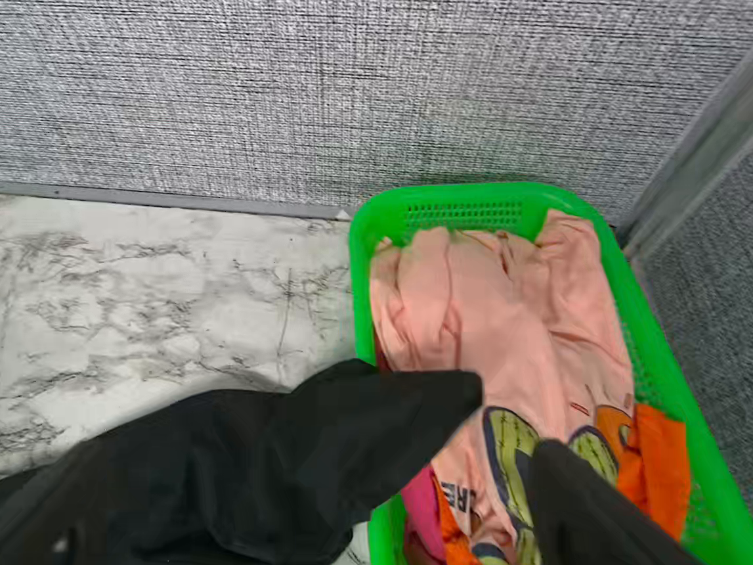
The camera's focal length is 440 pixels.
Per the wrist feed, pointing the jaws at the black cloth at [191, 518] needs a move down.
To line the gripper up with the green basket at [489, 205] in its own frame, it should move 17.9 cm right and 11.4 cm down.
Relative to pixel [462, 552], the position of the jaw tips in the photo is higher.
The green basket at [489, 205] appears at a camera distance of 48.5 cm.
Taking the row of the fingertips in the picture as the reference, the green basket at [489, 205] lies above it.
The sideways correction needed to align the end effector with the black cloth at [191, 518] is 12.2 cm left.
